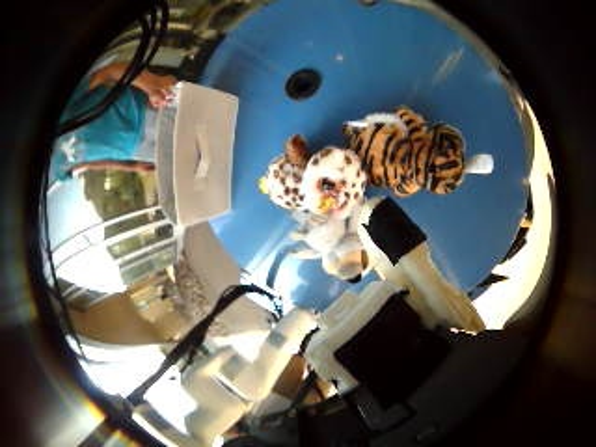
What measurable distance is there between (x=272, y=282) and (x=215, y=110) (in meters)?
0.486

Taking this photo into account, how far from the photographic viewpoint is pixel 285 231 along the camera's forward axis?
0.324m

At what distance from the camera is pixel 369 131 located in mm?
132

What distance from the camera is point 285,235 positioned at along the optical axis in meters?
0.327

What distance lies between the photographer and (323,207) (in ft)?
0.545

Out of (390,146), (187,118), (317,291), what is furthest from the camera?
(317,291)

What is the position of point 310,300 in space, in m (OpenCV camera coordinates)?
(0.038, 0.222, 0.352)

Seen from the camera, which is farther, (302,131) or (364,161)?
(302,131)

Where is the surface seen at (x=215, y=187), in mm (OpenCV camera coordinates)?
(-207, -83, 326)

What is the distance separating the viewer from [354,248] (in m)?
0.191

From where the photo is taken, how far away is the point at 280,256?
357 mm

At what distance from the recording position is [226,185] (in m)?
0.358

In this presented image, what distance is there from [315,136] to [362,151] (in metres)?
0.109

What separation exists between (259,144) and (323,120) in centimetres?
15.0

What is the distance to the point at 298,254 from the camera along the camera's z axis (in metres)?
0.248

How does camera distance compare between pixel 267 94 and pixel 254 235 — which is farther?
pixel 254 235

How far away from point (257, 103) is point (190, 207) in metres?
0.286

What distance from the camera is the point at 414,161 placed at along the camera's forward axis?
0.115m

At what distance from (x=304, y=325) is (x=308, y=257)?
0.953 ft

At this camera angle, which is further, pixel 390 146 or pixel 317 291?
pixel 317 291

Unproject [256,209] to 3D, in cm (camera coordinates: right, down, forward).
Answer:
(-10.2, -2.5, 35.1)

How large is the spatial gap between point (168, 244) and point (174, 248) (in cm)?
37.7

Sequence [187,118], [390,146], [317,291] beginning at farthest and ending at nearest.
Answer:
[317,291], [187,118], [390,146]
